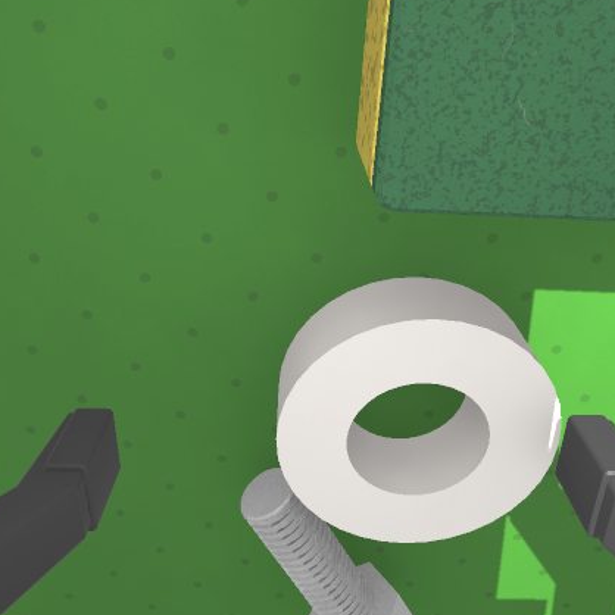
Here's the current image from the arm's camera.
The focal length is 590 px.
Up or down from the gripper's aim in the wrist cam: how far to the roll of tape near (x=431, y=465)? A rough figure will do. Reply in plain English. Move 2 cm down.
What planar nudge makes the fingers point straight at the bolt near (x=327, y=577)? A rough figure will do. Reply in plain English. 0 cm to the left and 5 cm down should do it.
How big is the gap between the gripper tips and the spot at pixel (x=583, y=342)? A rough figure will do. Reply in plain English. Estimated at 7 cm.
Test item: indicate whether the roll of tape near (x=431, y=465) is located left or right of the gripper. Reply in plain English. Right, no doubt.
